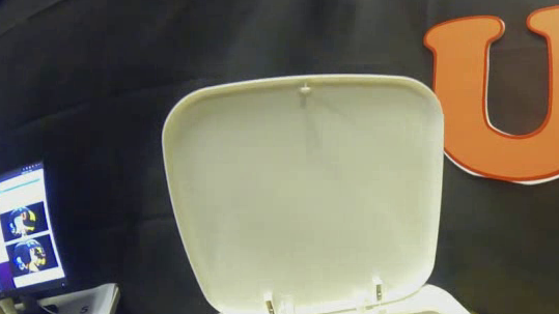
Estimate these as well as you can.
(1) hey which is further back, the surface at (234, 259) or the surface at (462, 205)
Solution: surface at (462, 205)
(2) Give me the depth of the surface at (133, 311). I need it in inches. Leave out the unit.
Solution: 35.5
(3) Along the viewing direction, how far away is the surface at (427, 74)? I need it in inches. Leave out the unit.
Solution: 20.5
